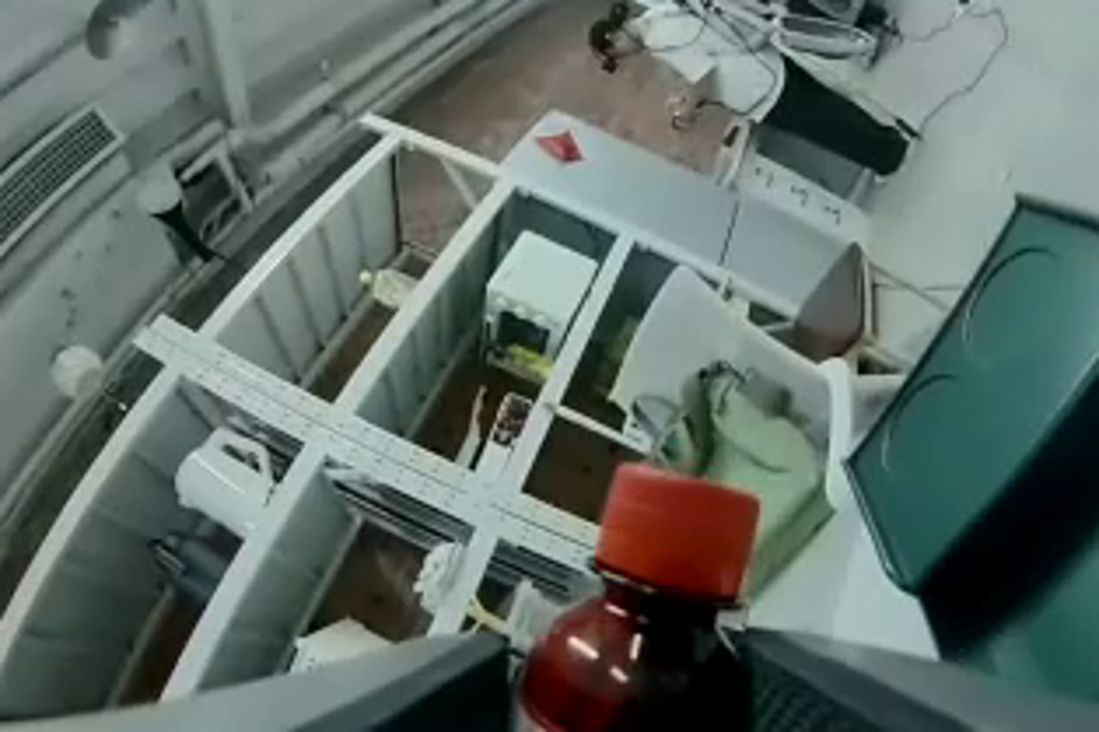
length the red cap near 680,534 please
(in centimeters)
2.9 centimeters
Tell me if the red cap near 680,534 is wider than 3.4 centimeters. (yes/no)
no
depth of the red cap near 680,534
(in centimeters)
9.4 centimeters
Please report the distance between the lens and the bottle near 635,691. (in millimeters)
87 millimeters
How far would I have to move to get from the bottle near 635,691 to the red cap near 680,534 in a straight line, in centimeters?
3.0 centimeters
